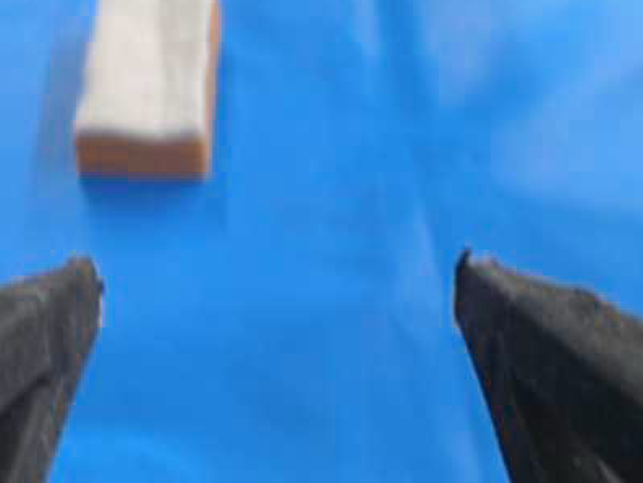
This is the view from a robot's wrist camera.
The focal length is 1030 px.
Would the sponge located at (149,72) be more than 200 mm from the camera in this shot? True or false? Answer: true
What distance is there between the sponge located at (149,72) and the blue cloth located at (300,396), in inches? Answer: 6.3 in
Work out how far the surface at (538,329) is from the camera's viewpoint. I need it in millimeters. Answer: 126 mm
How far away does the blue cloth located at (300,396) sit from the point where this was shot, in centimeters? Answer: 37.4 cm
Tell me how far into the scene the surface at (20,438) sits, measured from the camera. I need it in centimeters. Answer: 13.5 cm
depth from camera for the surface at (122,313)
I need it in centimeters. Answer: 39.1 cm
